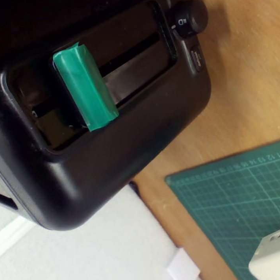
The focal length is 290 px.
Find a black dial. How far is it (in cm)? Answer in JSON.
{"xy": [188, 18], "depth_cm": 30.3}
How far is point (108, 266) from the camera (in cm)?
63.2
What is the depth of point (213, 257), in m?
0.633
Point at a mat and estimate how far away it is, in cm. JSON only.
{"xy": [239, 185], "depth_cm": 47.6}
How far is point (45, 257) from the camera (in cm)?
59.1
